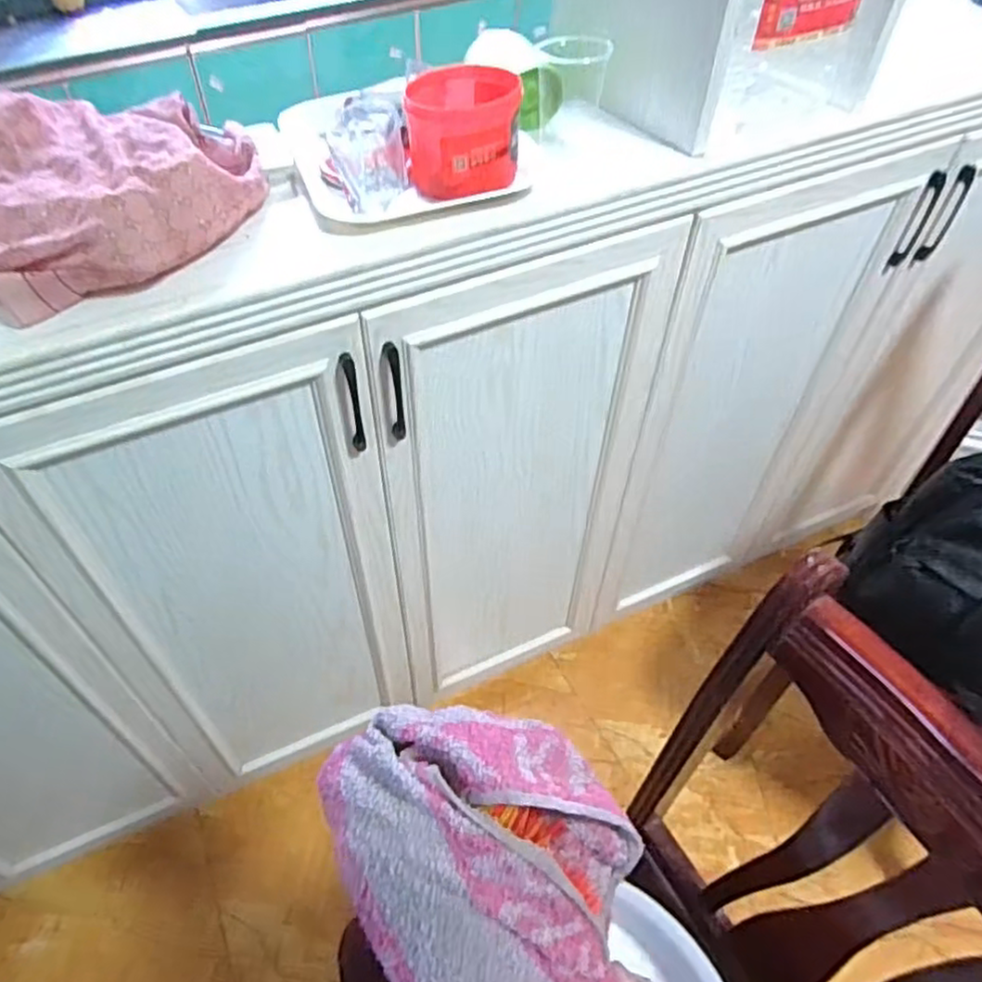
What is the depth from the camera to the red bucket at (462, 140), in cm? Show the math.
Edges: (461, 63), (461, 198)
Real size across the view ≈ 13.7 cm
Size in pixels = 198 - 63 = 135 px
Focal length ≈ 670 px
Distance = focal length · real size / size in pixels = 670 · 13.7 / 135 = 68.0 cm
